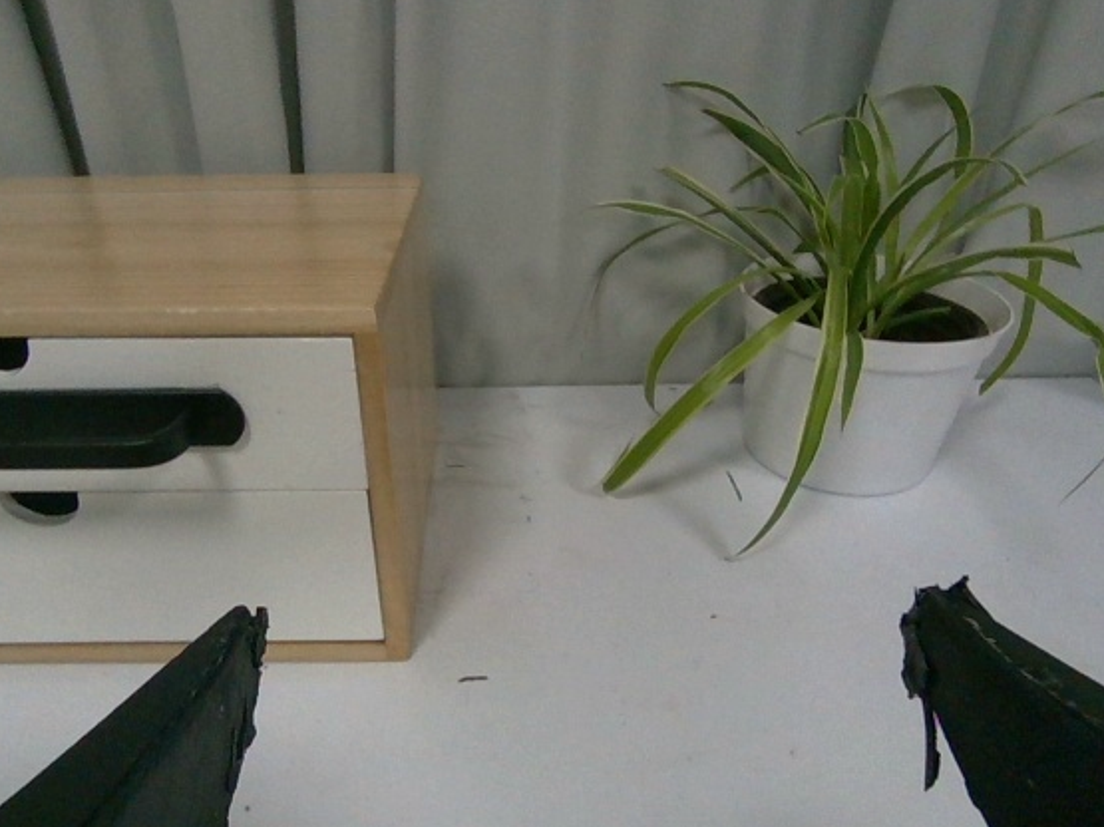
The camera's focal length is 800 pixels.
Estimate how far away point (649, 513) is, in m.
0.56
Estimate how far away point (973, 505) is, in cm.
56.1
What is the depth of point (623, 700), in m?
0.42
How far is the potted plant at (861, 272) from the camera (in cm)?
57.9
